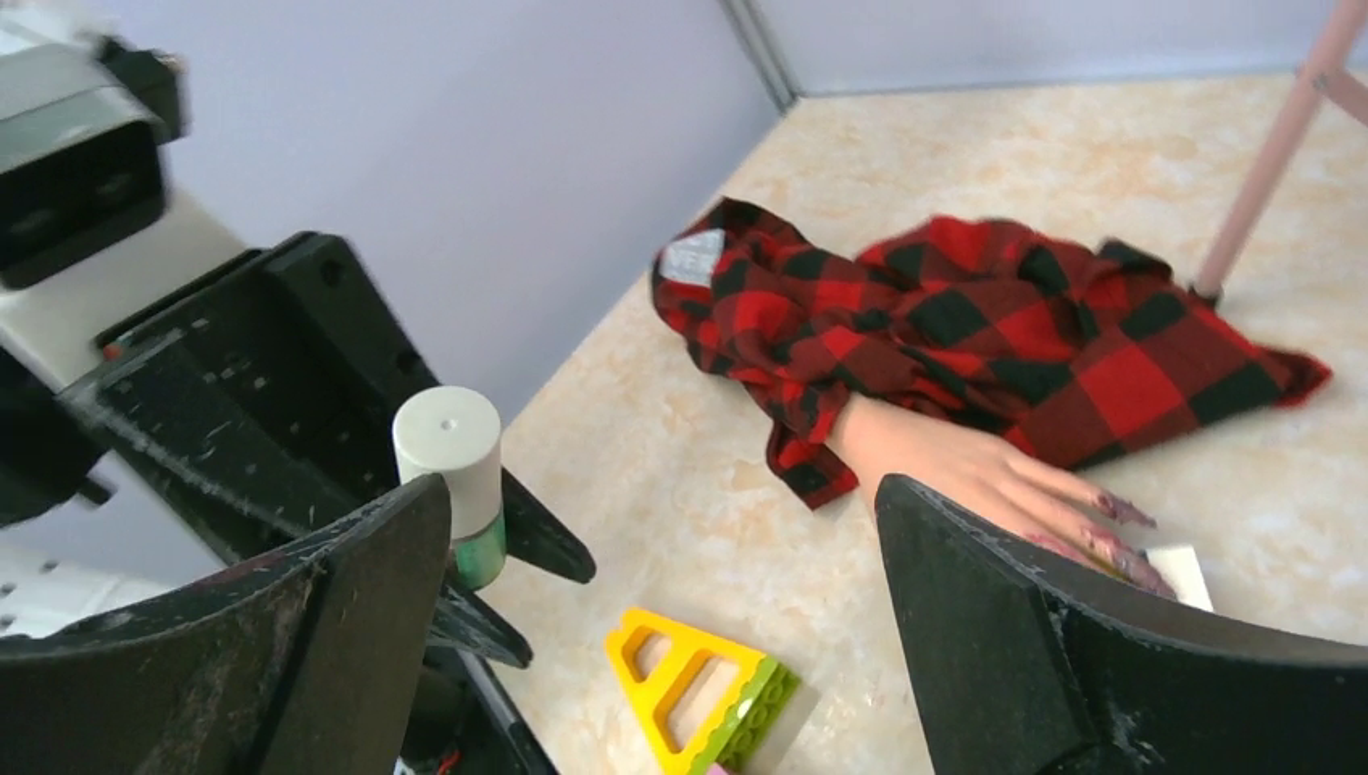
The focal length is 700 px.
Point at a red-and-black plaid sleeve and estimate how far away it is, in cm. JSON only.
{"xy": [1028, 338], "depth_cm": 41.3}
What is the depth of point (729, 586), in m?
0.485
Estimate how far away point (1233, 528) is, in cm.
34.6
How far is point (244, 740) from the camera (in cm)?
7.6
